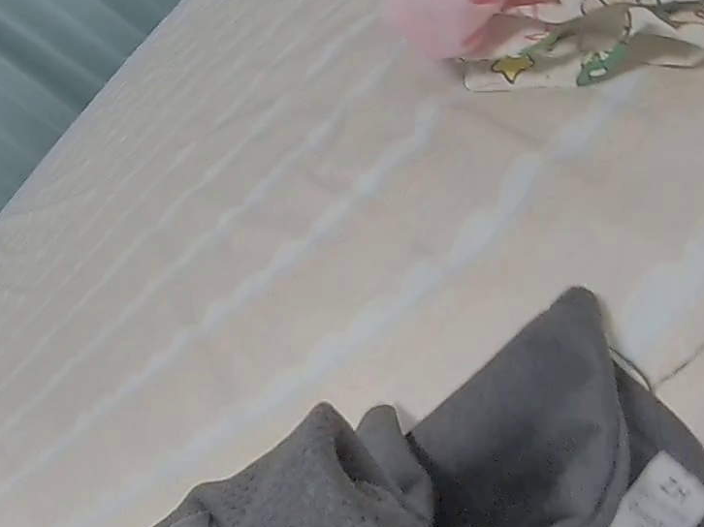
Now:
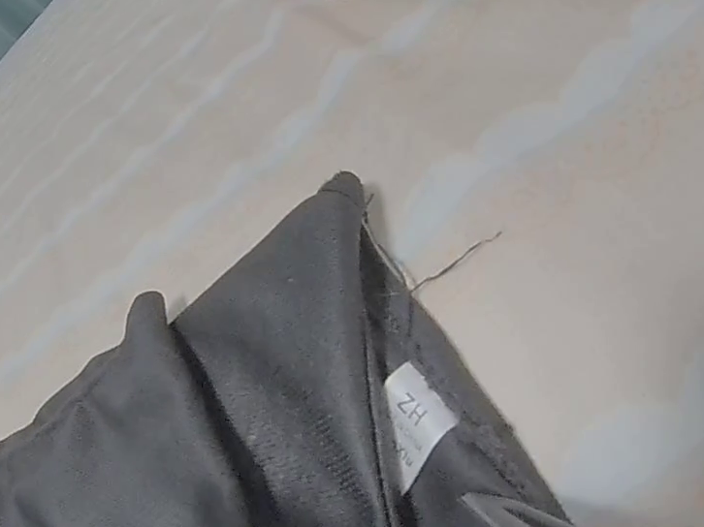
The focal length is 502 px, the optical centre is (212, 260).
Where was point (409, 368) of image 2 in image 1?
[665, 457]
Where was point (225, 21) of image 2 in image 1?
[359, 111]
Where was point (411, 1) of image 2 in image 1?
[574, 102]
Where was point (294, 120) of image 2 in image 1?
[478, 220]
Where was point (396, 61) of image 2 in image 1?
[576, 164]
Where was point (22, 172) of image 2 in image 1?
[133, 258]
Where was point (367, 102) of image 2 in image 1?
[557, 205]
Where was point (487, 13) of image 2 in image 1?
[655, 118]
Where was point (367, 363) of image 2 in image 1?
[630, 458]
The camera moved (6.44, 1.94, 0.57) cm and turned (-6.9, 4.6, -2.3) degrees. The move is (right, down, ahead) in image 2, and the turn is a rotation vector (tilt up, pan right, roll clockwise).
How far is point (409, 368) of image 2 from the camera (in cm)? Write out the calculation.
In image 1: (665, 457)
Lens distortion: too large to triangulate
Estimated depth ~ 10.9 cm
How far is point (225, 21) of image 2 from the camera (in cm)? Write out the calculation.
In image 1: (359, 111)
Lens distortion: too large to triangulate
Estimated depth ~ 28.9 cm
